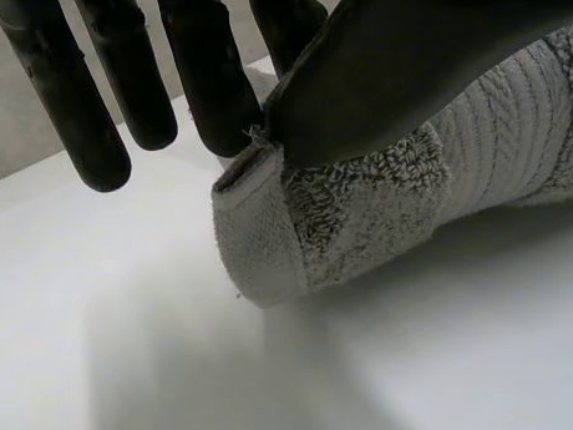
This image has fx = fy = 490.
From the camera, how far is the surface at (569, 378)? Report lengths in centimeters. 16.5 centimeters.
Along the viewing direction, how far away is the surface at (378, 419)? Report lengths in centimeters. 17.2 centimeters.
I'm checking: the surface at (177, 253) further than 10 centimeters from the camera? Yes.
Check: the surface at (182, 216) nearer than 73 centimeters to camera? Yes.
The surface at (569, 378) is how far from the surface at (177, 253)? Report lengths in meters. 0.215 meters.
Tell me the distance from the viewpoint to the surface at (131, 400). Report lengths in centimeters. 21.2 centimeters.
